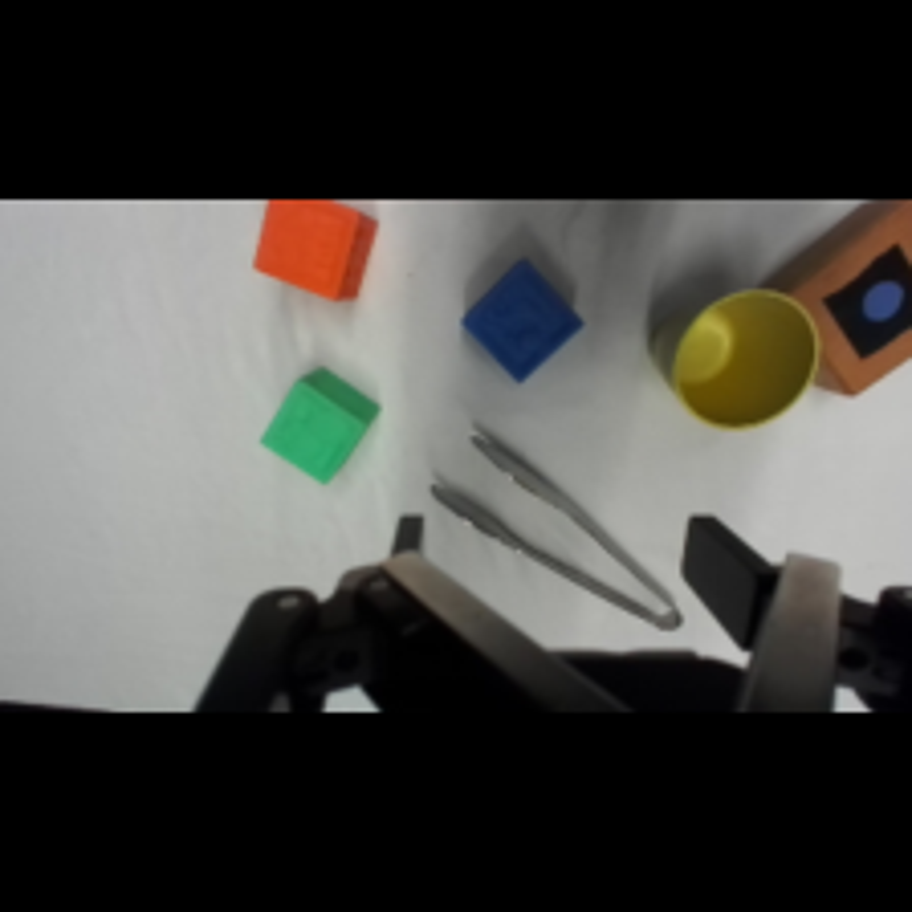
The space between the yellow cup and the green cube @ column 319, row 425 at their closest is 189 millimetres.
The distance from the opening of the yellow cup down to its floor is 78 millimetres.
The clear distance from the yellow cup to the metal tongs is 105 millimetres.
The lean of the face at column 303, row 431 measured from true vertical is 89 deg.
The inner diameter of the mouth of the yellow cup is 74 millimetres.
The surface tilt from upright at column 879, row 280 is 89 deg.
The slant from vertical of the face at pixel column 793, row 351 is 8 deg.
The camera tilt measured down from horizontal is 72 deg.
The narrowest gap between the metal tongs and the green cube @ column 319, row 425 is 67 millimetres.
